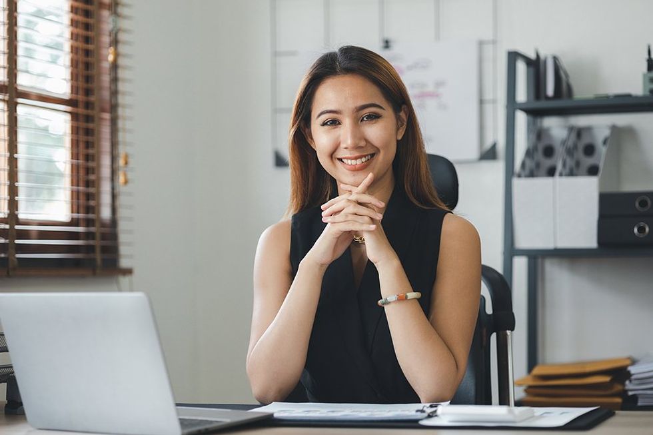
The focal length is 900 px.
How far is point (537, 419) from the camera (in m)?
1.169
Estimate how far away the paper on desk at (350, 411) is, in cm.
125.0
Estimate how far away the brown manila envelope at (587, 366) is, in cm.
274.6
